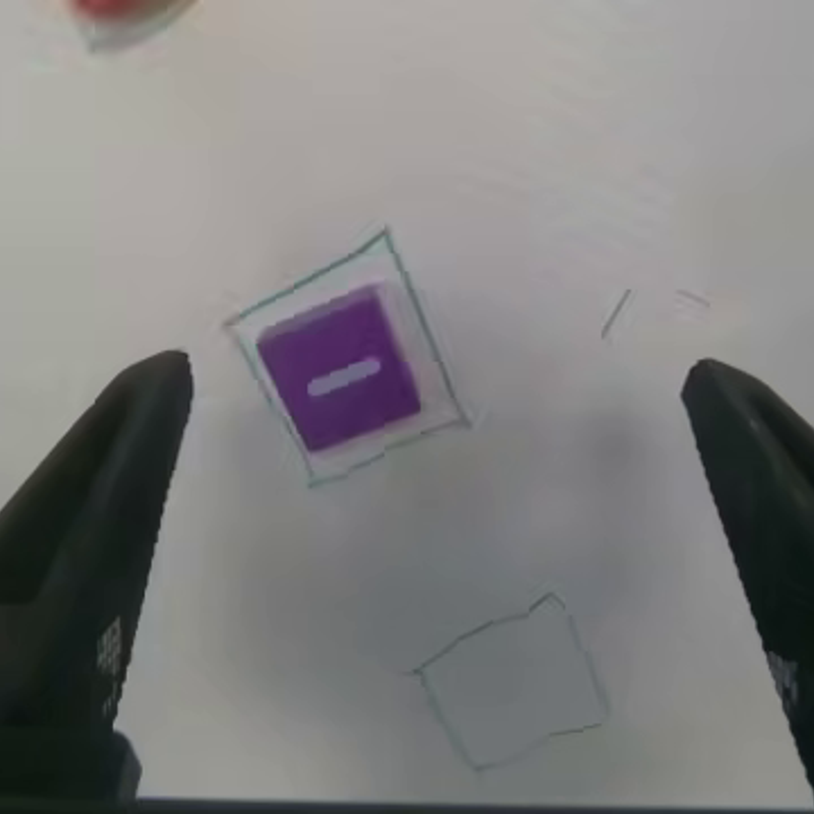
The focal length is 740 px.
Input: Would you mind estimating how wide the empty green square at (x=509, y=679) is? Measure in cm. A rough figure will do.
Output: Approx. 5 cm.
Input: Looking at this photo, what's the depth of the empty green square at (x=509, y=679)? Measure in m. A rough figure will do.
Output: Approx. 0.22 m.
